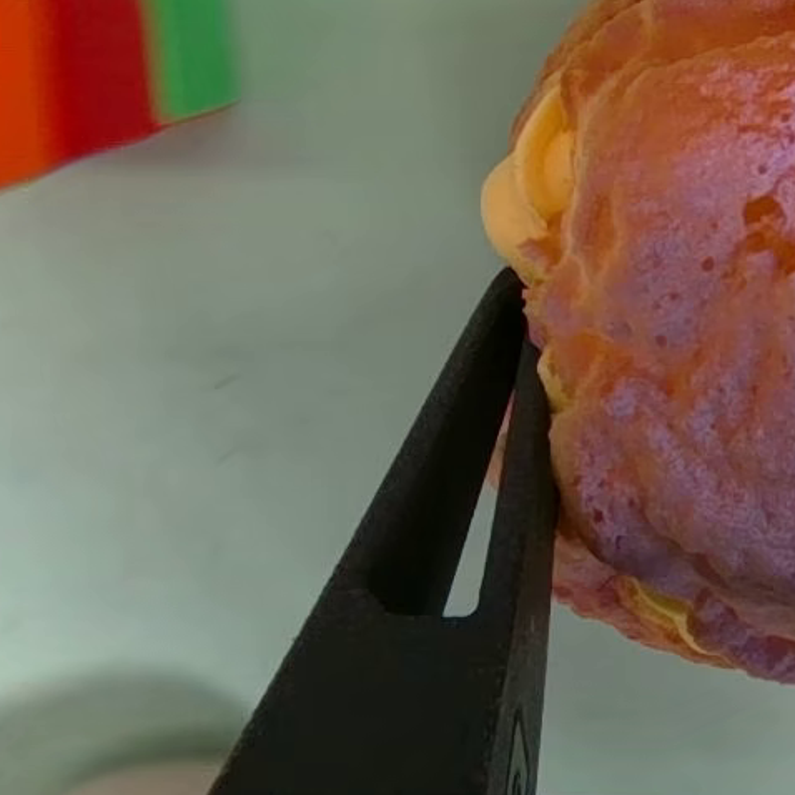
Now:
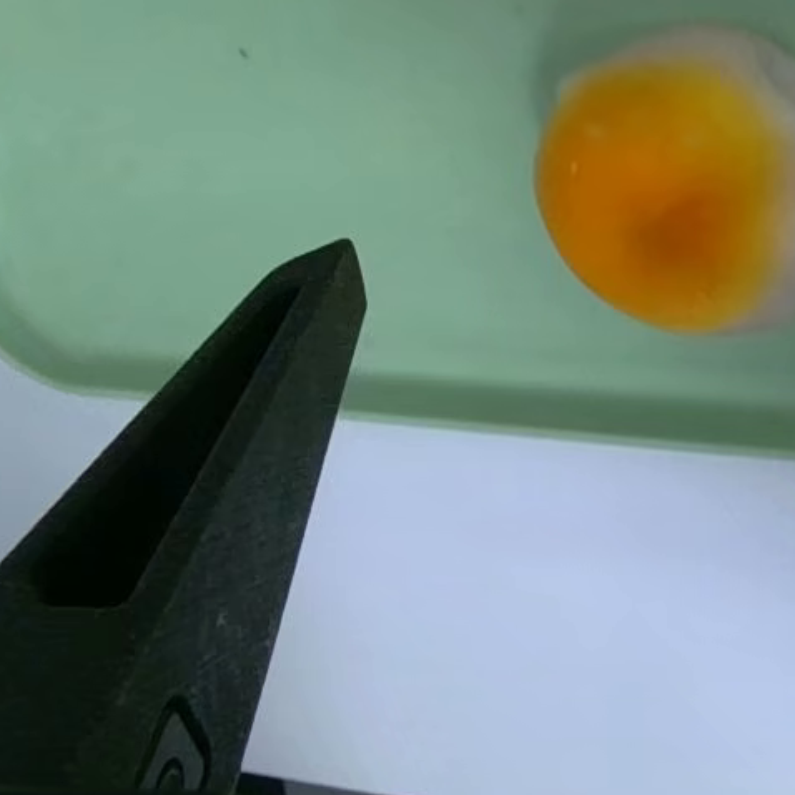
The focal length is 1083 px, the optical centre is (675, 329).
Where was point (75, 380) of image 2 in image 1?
out of view
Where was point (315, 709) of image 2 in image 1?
out of view
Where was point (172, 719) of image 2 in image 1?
on the gripper
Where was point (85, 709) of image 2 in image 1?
on the gripper
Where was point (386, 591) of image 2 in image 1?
out of view
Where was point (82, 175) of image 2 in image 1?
out of view
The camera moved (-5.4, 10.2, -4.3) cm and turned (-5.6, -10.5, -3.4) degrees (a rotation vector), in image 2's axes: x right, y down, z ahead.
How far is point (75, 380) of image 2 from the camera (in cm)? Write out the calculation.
Match in image 1: out of view, so can't triangulate
Estimated depth ≈ 28.5 cm
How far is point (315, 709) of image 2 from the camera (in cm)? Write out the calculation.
Match in image 1: out of view, so can't triangulate
Estimated depth ≈ 32.8 cm
